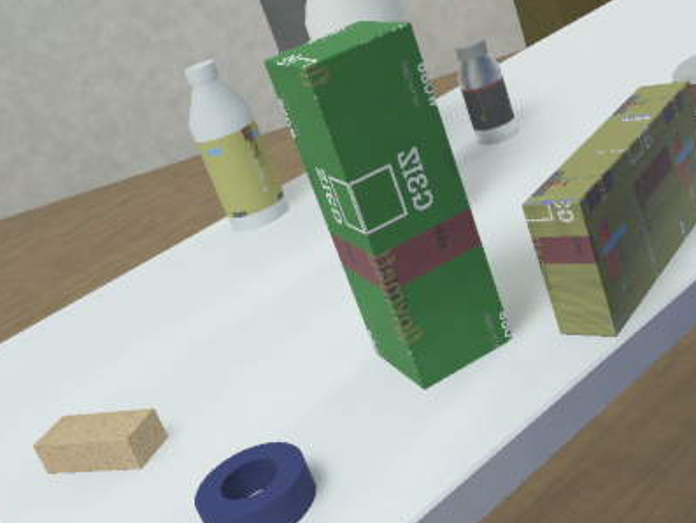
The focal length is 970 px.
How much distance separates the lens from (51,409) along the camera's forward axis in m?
0.725

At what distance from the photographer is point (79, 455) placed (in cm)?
61.5

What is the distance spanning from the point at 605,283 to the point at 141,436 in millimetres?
294

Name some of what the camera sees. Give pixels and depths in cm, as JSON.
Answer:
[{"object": "box", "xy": [100, 441], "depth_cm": 60.1}]

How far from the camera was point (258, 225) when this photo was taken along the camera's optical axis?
93.9cm

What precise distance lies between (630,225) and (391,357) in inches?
6.46

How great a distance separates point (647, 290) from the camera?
575 mm

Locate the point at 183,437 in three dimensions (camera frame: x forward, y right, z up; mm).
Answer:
(618, -103, -110)

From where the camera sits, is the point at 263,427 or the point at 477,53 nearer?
the point at 263,427

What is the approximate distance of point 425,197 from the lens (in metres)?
0.536

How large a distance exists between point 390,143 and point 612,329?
16.5cm

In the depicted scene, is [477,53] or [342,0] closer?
[342,0]

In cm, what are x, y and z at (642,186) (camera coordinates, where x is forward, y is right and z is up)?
(57.1, 17.7, 4.5)

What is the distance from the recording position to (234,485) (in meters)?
0.526

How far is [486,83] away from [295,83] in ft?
1.382

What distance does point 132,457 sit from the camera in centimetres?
59.7

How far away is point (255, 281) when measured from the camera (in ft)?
2.676
